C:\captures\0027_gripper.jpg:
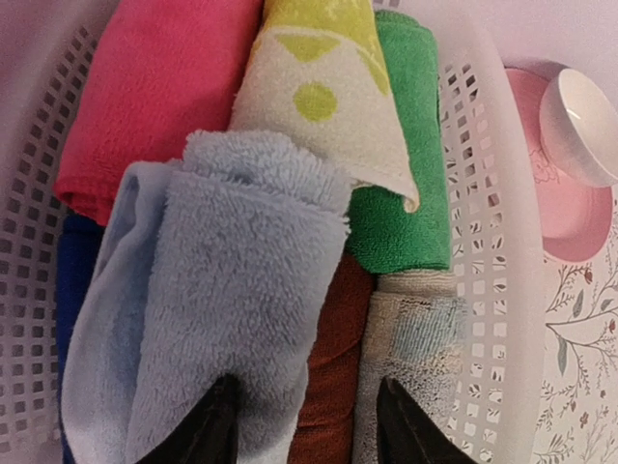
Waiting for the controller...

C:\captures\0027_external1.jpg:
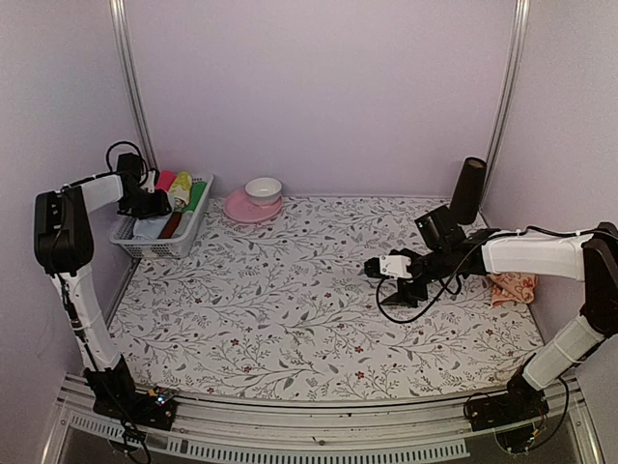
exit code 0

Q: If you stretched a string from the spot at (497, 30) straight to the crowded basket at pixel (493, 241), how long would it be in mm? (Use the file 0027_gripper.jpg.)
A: Approx. 201 mm
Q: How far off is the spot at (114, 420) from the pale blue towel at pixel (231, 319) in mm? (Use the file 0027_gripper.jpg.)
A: Approx. 68 mm
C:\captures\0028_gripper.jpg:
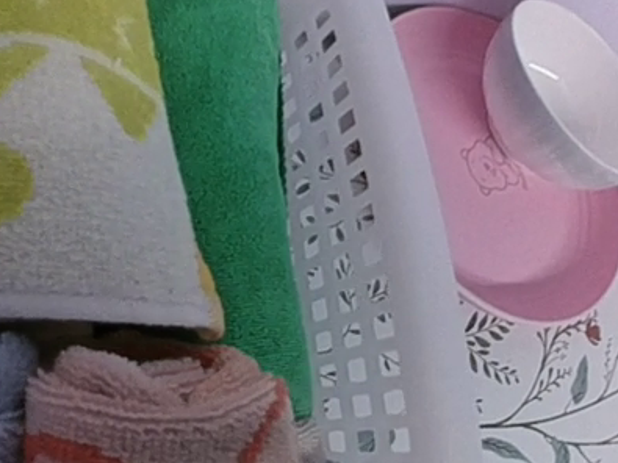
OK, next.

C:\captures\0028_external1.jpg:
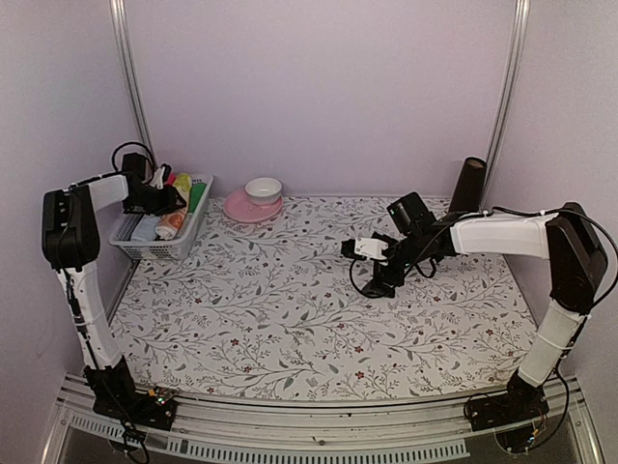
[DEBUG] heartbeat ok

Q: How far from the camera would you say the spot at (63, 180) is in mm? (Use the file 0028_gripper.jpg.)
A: Approx. 93 mm
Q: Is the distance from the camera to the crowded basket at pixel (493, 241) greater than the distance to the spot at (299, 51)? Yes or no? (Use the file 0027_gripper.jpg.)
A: Yes
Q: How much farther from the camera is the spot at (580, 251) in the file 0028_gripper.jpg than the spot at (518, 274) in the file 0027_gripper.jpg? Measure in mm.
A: 178 mm
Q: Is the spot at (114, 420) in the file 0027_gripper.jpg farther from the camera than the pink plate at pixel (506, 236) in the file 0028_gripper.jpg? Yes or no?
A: No
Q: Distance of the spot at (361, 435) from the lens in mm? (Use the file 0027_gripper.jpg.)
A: Approx. 131 mm
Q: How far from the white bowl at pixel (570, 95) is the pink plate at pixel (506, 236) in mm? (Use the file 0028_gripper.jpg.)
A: Approx. 107 mm
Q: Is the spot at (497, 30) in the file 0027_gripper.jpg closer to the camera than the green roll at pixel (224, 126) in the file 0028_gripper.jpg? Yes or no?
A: No
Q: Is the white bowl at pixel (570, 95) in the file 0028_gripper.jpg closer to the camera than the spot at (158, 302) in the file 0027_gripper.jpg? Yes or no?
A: No
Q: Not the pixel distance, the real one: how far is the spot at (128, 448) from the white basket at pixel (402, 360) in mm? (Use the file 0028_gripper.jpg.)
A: Approx. 79 mm
